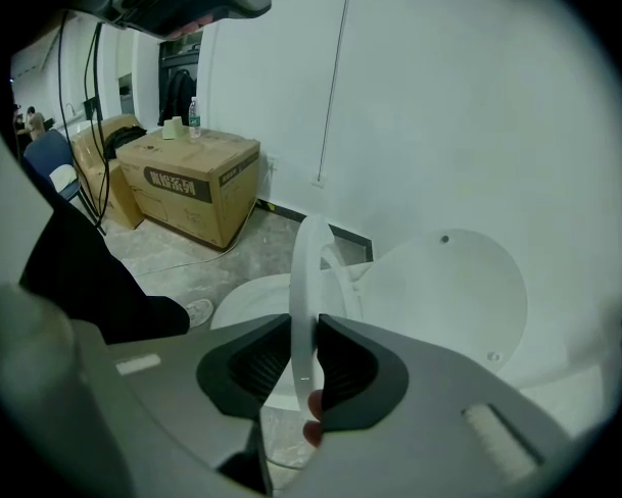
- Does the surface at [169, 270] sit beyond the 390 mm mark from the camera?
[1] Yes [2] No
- [1] Yes
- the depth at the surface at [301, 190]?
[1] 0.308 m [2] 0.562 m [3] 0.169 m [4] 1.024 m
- [4] 1.024 m
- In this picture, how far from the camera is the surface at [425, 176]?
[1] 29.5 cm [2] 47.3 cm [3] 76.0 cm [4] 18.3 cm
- [3] 76.0 cm
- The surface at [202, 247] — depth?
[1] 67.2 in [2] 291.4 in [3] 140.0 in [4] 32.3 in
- [4] 32.3 in
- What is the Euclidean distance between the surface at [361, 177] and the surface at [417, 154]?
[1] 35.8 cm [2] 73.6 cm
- [1] 35.8 cm
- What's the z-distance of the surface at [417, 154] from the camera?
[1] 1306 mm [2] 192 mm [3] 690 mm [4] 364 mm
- [3] 690 mm
